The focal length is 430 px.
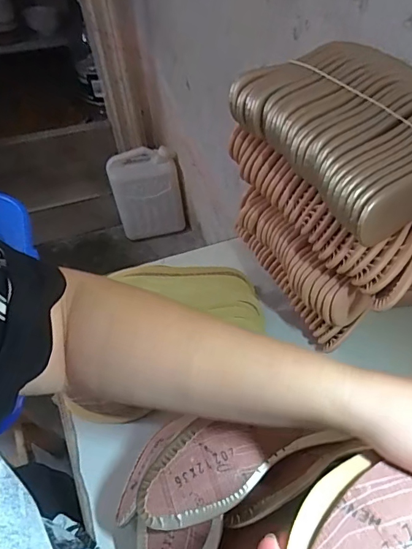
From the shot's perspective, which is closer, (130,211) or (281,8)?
(281,8)

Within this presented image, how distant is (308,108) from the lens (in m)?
0.432

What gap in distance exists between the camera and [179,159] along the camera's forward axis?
1.762 meters

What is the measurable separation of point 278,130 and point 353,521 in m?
0.359

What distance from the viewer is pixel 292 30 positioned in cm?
79.1

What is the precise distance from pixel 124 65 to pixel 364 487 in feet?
6.139

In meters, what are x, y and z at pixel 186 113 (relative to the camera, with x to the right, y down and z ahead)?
(-0.054, -0.524, 1.543)

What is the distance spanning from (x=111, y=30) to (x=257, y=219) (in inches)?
59.34

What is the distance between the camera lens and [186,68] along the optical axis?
1.391 meters

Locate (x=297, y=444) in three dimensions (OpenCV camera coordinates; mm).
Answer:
(82, 154, 362)

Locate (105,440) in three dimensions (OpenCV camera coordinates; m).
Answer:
(-0.110, 0.185, 0.472)

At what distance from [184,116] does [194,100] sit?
12.0 centimetres

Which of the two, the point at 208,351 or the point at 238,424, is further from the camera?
the point at 238,424

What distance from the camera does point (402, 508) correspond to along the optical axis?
0.210 metres

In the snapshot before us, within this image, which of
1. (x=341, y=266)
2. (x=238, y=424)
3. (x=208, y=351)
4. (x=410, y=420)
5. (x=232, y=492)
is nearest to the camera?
(x=410, y=420)

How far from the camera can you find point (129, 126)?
202.8cm

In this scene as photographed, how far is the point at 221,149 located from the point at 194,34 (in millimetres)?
327

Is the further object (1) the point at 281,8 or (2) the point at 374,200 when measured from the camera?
(1) the point at 281,8

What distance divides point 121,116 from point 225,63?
0.986 m

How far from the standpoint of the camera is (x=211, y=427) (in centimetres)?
36.2

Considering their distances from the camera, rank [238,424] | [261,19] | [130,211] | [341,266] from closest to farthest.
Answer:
1. [238,424]
2. [341,266]
3. [261,19]
4. [130,211]

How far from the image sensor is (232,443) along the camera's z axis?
0.348 metres

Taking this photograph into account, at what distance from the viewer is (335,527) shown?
0.210m
